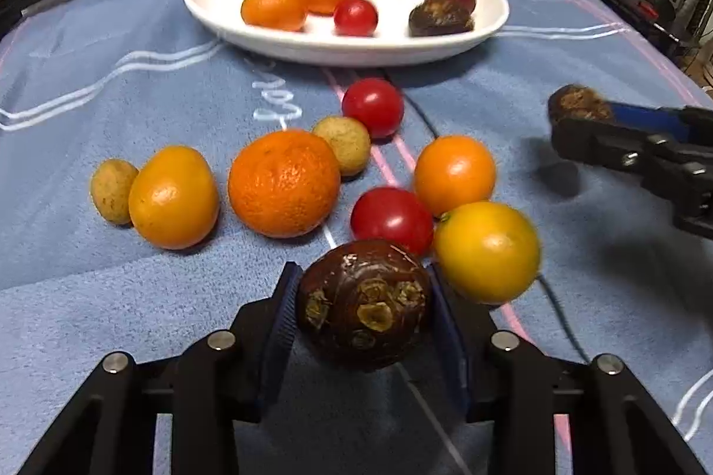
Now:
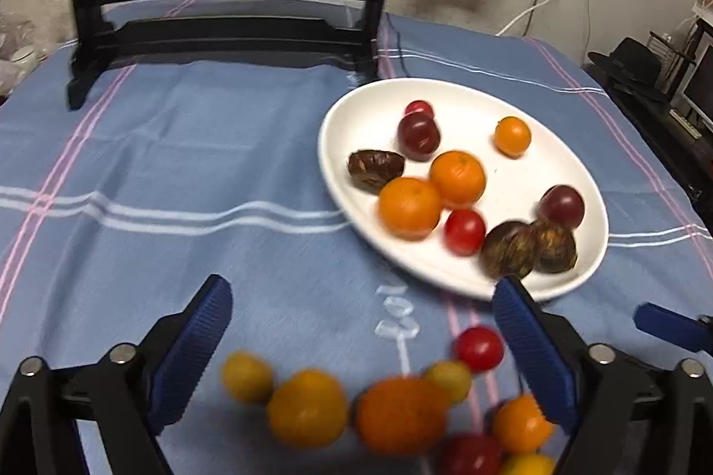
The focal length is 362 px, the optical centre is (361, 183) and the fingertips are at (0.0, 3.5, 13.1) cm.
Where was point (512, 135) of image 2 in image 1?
out of view
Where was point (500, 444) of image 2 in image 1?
[427, 205]
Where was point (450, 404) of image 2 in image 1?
[345, 161]
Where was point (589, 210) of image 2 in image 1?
out of view
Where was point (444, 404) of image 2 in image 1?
[335, 157]
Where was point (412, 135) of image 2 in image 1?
out of view
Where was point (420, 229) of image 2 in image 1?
[290, 22]
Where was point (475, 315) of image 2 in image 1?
[360, 80]
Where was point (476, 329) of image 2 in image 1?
[360, 84]
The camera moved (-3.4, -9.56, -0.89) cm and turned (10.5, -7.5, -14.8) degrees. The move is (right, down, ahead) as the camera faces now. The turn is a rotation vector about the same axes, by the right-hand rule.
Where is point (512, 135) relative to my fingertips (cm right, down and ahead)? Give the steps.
In image 1: out of view, so can't triangulate
Estimated depth ≈ 32.9 cm
Right of the camera ≈ 14.7 cm
Down from the camera ≈ -4.7 cm
From the fingertips = (right, down, depth) - fingertips = (14.7, -4.7, 32.9) - (0.0, 3.5, 13.1) = (14.7, -8.2, 19.8) cm
Between the fingers? no
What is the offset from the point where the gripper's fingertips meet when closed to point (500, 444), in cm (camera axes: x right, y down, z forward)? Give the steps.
In image 1: (427, 205)
Lens distortion: too large to triangulate
Estimated depth ≈ 14.1 cm
Right of the camera ≈ 7.2 cm
Down from the camera ≈ 13.5 cm
From the fingertips = (right, down, depth) - fingertips = (7.2, 13.5, 14.1) - (0.0, 3.5, 13.1) = (7.2, 10.0, 1.0) cm
Between the fingers? no
